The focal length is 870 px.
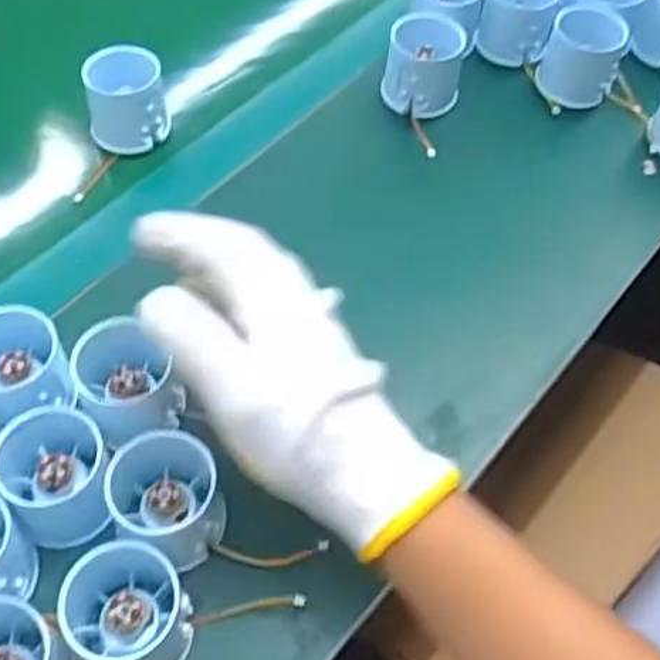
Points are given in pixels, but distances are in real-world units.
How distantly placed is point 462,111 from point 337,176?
0.108 meters

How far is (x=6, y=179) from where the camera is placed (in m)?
1.482

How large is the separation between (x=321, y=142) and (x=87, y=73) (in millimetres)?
175

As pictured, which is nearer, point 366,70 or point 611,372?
point 366,70

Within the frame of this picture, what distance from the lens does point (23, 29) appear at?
1.349 m

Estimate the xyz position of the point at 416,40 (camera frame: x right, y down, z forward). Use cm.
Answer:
(6.1, -20.4, 60.2)

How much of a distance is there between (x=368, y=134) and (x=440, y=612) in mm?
379

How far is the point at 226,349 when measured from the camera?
0.365 m

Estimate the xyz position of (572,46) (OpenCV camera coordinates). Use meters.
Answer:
(0.177, -0.207, 0.625)

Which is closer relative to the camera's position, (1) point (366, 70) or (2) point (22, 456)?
(2) point (22, 456)

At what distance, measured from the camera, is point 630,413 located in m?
0.853

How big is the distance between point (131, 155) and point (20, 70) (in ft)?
3.025

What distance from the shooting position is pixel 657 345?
57.69 inches

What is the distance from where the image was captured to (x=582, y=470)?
813 millimetres

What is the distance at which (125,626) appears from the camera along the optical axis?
38.4 cm

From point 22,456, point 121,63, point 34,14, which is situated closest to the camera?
point 22,456

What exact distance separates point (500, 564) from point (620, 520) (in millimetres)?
442

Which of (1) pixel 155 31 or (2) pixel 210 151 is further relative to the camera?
(1) pixel 155 31

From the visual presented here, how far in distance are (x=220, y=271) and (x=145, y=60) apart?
0.827ft

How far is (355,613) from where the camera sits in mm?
421

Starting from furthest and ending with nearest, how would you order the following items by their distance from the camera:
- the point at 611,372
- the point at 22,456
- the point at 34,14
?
the point at 34,14, the point at 611,372, the point at 22,456

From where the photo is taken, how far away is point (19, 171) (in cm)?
149.4

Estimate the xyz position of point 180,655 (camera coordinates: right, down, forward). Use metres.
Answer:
(-0.069, 0.149, 0.404)
